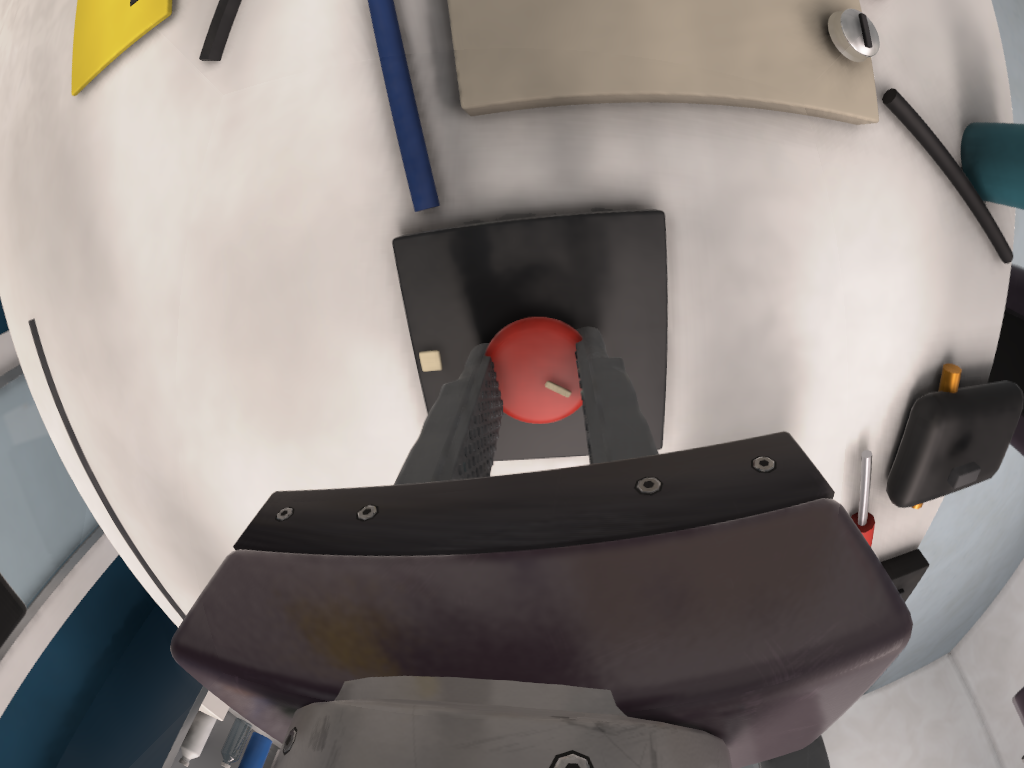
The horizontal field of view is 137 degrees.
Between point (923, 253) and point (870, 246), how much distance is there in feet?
0.161

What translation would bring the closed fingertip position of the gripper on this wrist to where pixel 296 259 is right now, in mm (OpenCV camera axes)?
(-124, -55, 12)

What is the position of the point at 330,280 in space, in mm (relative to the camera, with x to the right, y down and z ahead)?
(-93, -53, 201)

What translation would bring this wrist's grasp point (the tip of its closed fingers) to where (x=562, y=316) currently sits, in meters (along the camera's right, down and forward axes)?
(0.011, -0.020, 0.001)

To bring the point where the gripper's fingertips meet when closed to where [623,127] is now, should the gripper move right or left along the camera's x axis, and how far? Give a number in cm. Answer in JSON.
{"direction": "right", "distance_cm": 3.7}

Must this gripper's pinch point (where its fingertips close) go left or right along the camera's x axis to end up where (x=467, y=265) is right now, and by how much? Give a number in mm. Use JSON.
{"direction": "left", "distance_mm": 31}

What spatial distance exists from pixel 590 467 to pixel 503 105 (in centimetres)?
14.9

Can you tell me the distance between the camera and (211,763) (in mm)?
900

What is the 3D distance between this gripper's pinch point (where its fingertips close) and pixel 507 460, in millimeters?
64

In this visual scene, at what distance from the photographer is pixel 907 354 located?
0.187 m

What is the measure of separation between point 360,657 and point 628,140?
19.8 cm

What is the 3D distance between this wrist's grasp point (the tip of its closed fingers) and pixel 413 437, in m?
0.095

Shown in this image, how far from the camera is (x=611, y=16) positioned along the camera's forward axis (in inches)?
4.87

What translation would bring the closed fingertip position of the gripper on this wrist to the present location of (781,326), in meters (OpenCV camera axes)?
(0.129, -0.020, 0.006)

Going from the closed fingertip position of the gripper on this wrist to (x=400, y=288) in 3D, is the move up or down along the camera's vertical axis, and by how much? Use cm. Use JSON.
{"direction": "up", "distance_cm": 3.4}

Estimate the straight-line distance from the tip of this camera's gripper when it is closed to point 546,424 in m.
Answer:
0.040

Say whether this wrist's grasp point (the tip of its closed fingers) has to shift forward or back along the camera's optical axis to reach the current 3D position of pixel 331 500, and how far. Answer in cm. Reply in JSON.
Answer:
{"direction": "back", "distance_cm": 10.6}

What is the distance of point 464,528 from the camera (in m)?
0.066

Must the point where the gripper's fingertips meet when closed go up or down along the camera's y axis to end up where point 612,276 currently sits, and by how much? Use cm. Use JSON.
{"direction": "up", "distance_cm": 3.6}

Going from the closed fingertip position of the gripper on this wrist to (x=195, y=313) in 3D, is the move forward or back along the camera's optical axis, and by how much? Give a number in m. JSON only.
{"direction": "forward", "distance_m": 0.029}
